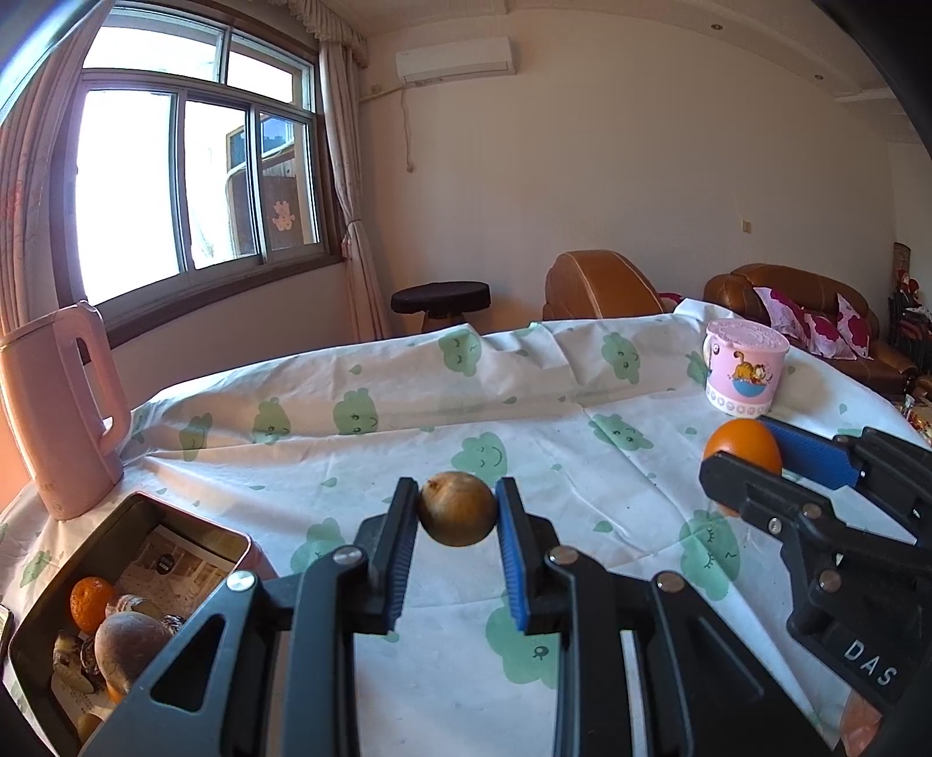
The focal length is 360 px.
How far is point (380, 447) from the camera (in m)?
0.302
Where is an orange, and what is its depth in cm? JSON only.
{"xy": [749, 440], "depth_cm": 9.6}
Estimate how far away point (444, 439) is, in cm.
30.6
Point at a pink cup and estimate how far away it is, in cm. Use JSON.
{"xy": [745, 353], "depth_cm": 25.5}
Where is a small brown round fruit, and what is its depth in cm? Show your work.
Location: (458, 510)
Opposite edges: (457, 471), (457, 546)
Apparent size = 546 - 471 = 75 px
Actual size ~ 2.3 cm
Distance = focal length * actual size / apparent size = 360 * 2.3 / 75 = 11.0 cm
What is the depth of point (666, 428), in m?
0.286
